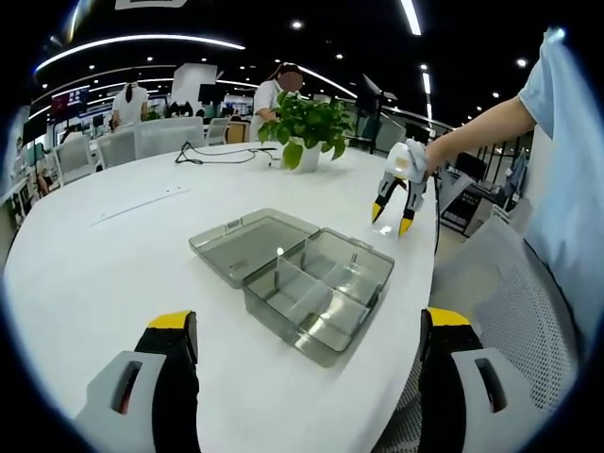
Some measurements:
How far does point (299,158) lie from the point of view of this shot, in inches? Just the number.
Answer: 26
How much more remote from the camera is point (220,70) than point (281,239), in inches? Just the number.
Answer: 145
Is point (449,329) nearer than 1.8 inches to the camera or not? Return a boolean.
Answer: false
